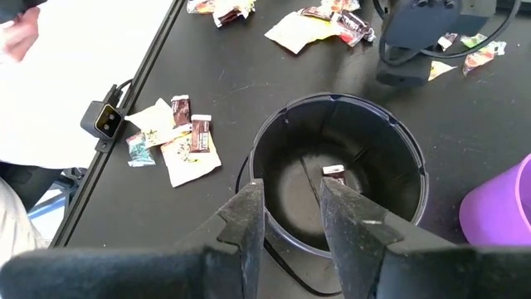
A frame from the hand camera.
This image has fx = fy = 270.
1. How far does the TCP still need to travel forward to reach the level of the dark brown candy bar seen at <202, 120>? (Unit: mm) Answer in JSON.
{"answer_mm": 317}
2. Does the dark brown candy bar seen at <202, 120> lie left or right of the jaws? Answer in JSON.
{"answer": "left"}
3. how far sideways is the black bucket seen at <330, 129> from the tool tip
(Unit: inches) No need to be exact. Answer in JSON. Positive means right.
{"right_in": 3}
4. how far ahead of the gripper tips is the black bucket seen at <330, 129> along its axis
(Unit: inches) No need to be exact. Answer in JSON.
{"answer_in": 10}
